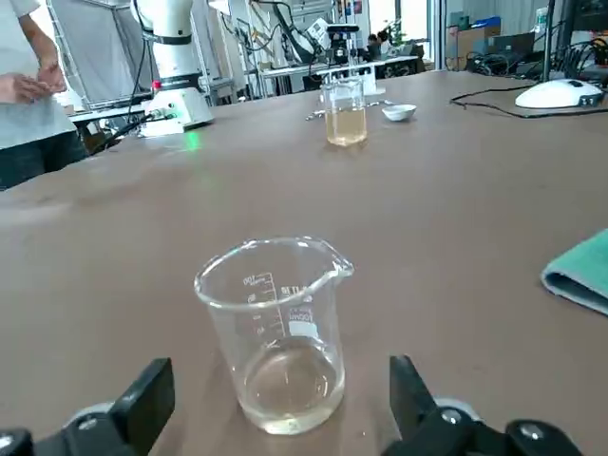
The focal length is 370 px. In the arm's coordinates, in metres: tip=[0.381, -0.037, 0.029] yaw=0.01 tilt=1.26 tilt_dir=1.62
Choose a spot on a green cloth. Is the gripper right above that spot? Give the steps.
Green cloth: at (575, 275)
Where the gripper would land: (285, 358)
Error right in the picture ~ 0.164 m
Error up in the picture ~ 0.062 m
Picture right, in the arm's axes = (cos(yaw), sin(yaw)) = (cos(0.01), sin(0.01)) = (1.000, 0.010)
Picture up, in the arm's axes = (-sin(yaw), cos(yaw)) = (-0.010, 1.000)
Move = error right * picture right + error up * picture up = 0.164 * (1.000, 0.010) + 0.062 * (-0.010, 1.000) = (0.163, 0.064) m
Target = tip + move = (0.381, -0.037) + (0.163, 0.064) = (0.544, 0.027) m
Distance to move = sqrt(0.163**2 + 0.064**2) = 0.175 m
Lined up (within 0.02 m)? 0.175 >= 0.02, so no
